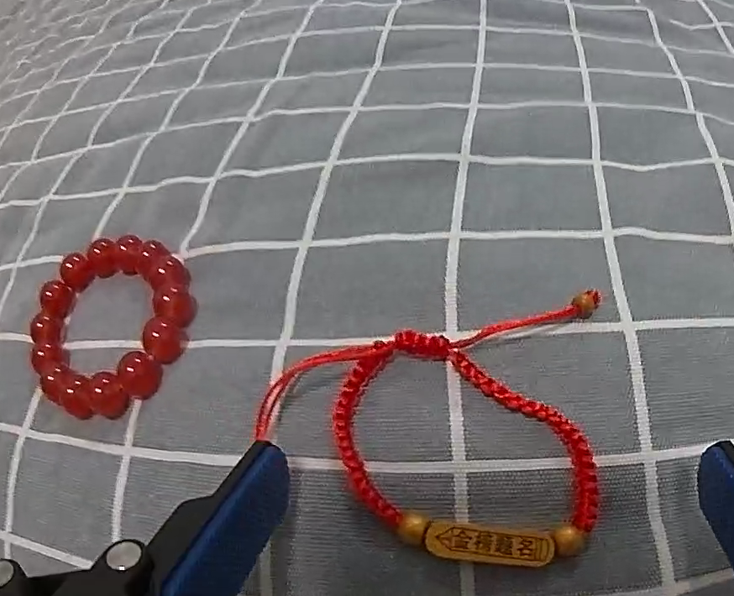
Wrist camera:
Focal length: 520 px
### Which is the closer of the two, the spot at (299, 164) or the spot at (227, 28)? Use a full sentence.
Of the spot at (299, 164) and the spot at (227, 28), the camera is closer to the spot at (299, 164).

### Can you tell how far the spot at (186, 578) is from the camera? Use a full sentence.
The depth of the spot at (186, 578) is 72 mm.

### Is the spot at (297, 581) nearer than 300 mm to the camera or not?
yes

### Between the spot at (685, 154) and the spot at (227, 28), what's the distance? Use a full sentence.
A string stretched from the spot at (685, 154) to the spot at (227, 28) would measure 261 mm.

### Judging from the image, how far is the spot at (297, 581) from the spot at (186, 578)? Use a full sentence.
The Euclidean distance from the spot at (297, 581) to the spot at (186, 578) measures 48 mm.

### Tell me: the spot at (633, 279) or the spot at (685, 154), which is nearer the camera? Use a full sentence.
Of the spot at (685, 154) and the spot at (633, 279), the one nearer the lens is the spot at (633, 279).

